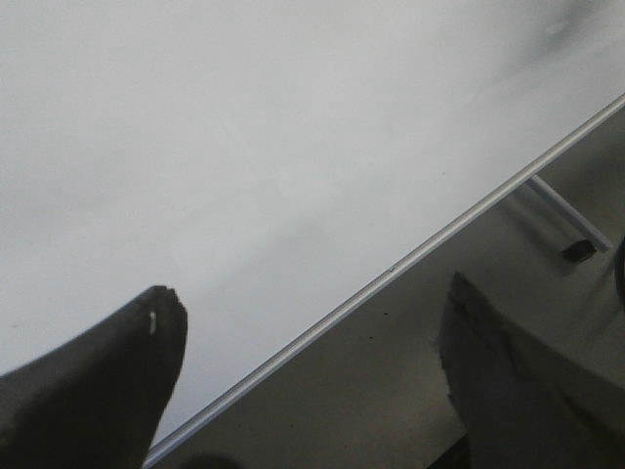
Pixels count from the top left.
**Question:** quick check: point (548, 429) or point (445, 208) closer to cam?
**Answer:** Point (548, 429).

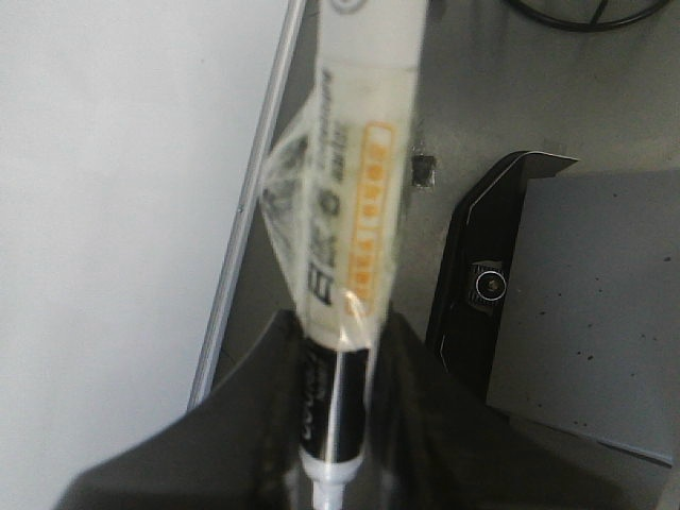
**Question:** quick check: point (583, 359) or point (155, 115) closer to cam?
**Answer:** Point (155, 115).

